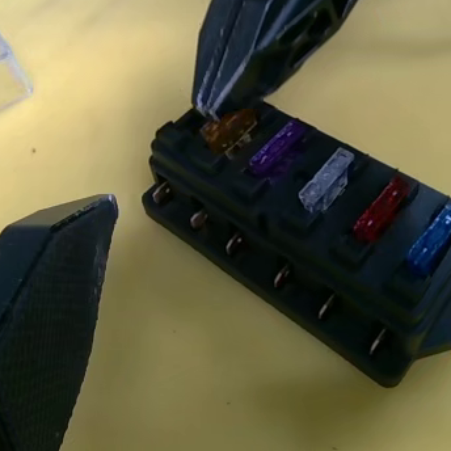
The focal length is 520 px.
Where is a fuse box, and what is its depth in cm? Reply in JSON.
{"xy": [349, 244], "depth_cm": 13.1}
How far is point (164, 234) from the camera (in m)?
0.170
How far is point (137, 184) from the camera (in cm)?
18.3
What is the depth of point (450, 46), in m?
0.216
